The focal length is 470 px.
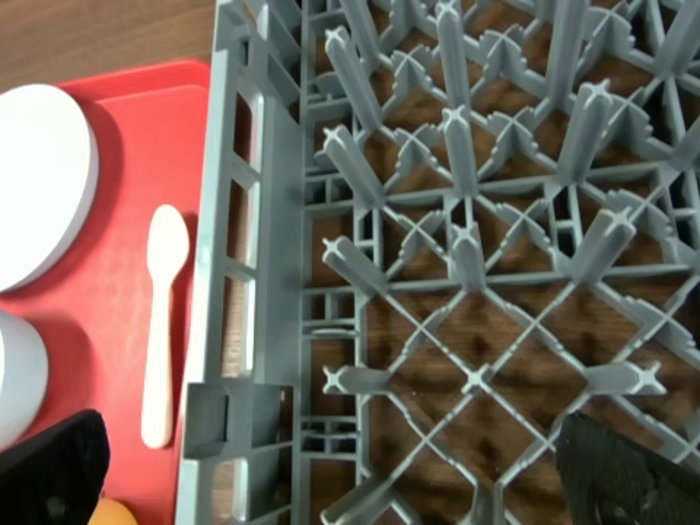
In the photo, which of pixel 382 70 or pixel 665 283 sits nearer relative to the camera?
pixel 665 283

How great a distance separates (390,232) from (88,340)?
0.232 meters

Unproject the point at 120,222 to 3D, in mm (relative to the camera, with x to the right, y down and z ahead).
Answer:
(-175, -31, 353)

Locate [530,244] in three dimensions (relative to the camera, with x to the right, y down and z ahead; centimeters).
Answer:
(9.5, -1.0, 25.5)

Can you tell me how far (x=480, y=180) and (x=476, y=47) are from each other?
0.084m

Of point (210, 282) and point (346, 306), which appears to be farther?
point (346, 306)

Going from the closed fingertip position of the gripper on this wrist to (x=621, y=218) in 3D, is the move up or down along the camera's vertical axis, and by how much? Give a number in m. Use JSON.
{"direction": "up", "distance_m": 0.050}

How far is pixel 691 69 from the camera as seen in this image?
0.247m

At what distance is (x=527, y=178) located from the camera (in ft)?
0.841

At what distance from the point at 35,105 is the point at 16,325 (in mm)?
199

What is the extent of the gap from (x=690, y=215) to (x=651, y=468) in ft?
0.668

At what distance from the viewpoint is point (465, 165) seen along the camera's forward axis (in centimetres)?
22.3

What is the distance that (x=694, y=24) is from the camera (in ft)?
0.718

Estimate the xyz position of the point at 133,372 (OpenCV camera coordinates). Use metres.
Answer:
(-0.147, 0.075, 0.315)

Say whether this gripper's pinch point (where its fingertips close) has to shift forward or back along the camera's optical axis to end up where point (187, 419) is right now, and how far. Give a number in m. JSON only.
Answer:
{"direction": "forward", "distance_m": 0.091}

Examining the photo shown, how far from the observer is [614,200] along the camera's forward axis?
23.7cm

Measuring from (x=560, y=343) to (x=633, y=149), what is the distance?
0.108m

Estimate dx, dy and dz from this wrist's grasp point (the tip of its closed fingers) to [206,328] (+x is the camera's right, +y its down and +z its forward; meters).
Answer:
(-0.056, -0.007, 0.099)

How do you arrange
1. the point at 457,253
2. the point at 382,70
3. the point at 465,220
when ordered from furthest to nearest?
the point at 382,70
the point at 465,220
the point at 457,253

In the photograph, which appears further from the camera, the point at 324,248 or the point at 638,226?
the point at 324,248

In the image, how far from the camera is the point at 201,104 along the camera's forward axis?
0.359 meters

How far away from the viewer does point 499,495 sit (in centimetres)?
22.8

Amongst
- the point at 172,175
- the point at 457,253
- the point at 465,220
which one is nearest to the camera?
the point at 457,253

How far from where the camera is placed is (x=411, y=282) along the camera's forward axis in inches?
10.29

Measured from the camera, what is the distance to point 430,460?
24.6 cm

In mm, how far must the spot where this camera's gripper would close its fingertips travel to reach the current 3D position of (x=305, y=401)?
179

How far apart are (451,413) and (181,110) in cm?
29.5
